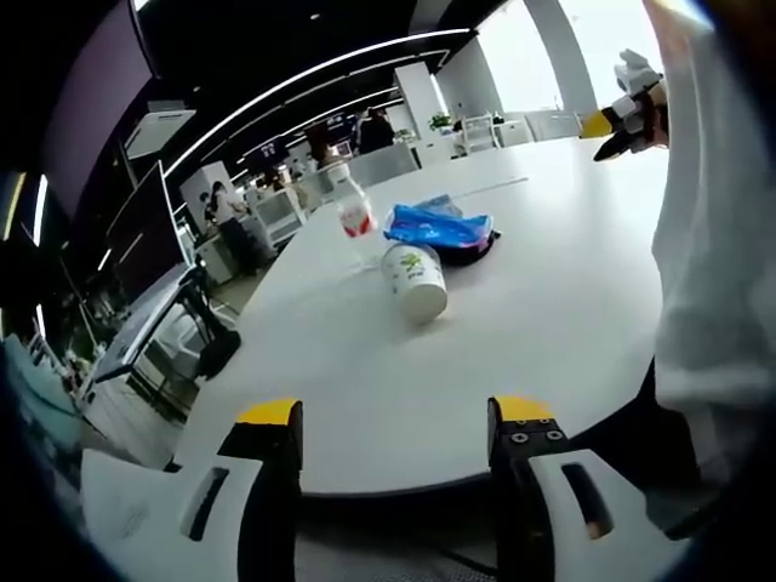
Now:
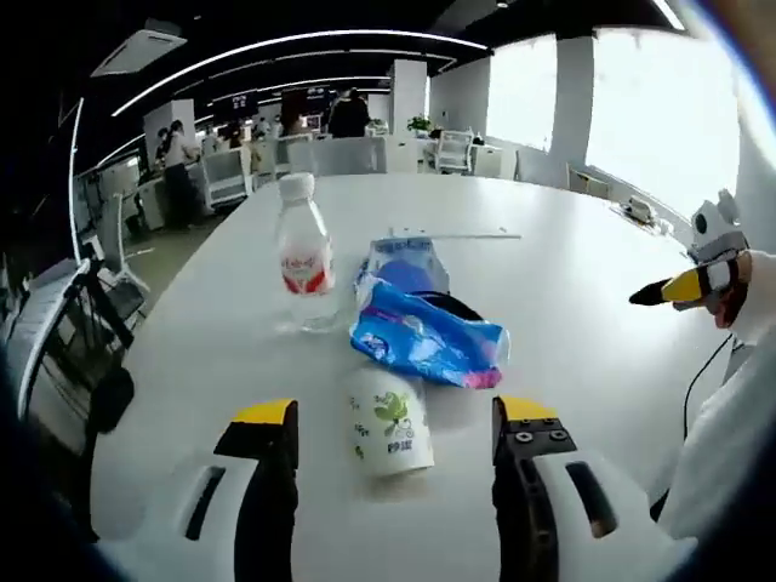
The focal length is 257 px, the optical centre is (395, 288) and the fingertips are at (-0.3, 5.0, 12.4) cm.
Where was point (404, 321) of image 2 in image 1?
[420, 226]
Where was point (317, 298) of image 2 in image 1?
[368, 238]
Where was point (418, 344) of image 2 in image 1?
[426, 231]
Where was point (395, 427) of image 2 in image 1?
[413, 267]
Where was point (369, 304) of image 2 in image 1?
[394, 220]
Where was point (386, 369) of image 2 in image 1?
[407, 244]
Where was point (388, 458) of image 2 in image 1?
[410, 281]
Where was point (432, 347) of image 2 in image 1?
[435, 232]
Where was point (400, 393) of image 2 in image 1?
[416, 253]
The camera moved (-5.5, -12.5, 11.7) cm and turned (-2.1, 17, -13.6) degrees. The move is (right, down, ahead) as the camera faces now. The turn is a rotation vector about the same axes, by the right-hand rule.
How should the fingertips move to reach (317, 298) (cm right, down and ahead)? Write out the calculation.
Match in image 1: (368, 238)
Lens distortion: small
Corrected for the turn = (368, 238) rotated by (2.1, -17, 13.6) degrees = (301, 209)
Parallax in y = 209 − 298 = -89 px
Pixels from centre = 209 − 288 = -79 px
Depth = (focal length × move down − pixels from centre × move ahead) ÷ parallax = (257 × (-12.5) − (-79) × 11.7) ÷ (-89) = (-3212.5 − (-924.3)) ÷ (-89) = -2288.2 ÷ (-89) = 25.7 cm
Right of the camera ≈ -8.1 cm
Down from the camera ≈ 1.1 cm
From the fingertips = (right, down, depth) − fingertips = (-8.1, 1.1, 25.7) − (-0.3, 5.0, 12.4) = (-7.8, -3.9, 13.3) cm
Is that point where the fingertips would close? no
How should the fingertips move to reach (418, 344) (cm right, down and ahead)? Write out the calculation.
Match in image 1: (426, 231)
Lens distortion: small
Corrected for the turn = (426, 231) rotated by (2.1, -17, 13.6) degrees = (364, 221)
Parallax in y = 221 − 344 = -123 px
Pixels from centre = 221 − 288 = -67 px
Depth = (focal length × move down − pixels from centre × move ahead) ÷ parallax = (257 × (-12.5) − (-67) × 11.7) ÷ (-123) = (-3212.5 − (-783.9)) ÷ (-123) = -2428.6 ÷ (-123) = 19.7 cm
Right of the camera ≈ 1.8 cm
Down from the camera ≈ 4.5 cm
From the fingertips = (right, down, depth) − fingertips = (1.8, 4.5, 19.7) − (-0.3, 5.0, 12.4) = (2.1, -0.5, 7.3) cm
Is that point where the fingertips would close? no
